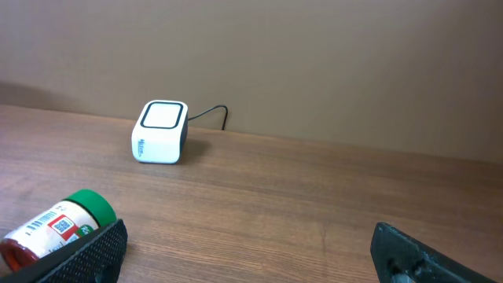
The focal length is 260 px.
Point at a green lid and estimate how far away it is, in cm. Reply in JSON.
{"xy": [86, 197], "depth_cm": 28.7}
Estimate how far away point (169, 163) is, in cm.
48.5
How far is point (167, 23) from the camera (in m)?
0.553
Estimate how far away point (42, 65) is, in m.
0.636
